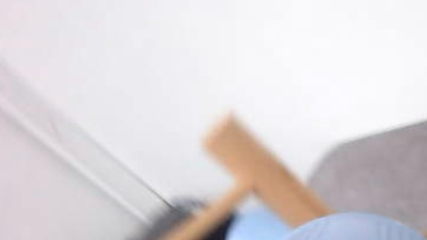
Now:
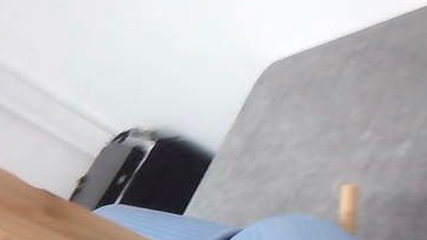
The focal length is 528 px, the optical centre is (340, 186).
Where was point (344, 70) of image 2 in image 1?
[410, 151]
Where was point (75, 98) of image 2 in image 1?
[136, 165]
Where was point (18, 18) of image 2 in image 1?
[106, 88]
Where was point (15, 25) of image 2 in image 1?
[102, 94]
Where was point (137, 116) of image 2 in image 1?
[192, 185]
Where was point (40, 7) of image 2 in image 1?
[132, 80]
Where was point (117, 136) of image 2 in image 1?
[167, 203]
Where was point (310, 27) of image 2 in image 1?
[380, 114]
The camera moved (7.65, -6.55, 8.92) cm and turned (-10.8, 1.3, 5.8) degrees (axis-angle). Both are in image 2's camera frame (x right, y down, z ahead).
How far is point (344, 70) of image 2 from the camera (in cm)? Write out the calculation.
In image 1: (410, 151)
Lens distortion: small
With the camera's turn undone = (410, 151) rotated by (10.8, -1.3, -5.8) degrees = (391, 42)
Disparity in x = 391 - 344 = 47 px
Pixels from centre = 391 - 340 = 51 px
Depth = (focal length · move right - pixels from centre · move ahead) / disparity = (528 · 7.65 - 51 · 8.92) / 47 = (4039.2 - 454.92) / 47 = 3584.28 / 47 = 76.3 cm
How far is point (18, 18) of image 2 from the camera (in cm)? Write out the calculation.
In image 1: (106, 88)
Lens distortion: small
With the camera's turn undone = (106, 88) rotated by (10.8, -1.3, -5.8) degrees = (65, 5)
Disparity in x = 65 - 18 = 47 px
Pixels from centre = 65 - 340 = -275 px
Depth = (focal length · move right - pixels from centre · move ahead) / disparity = (528 · 7.65 - (-275) · 8.92) / 47 = (4039.2 - (-2453)) / 47 = 6492.2 / 47 = 138.1 cm
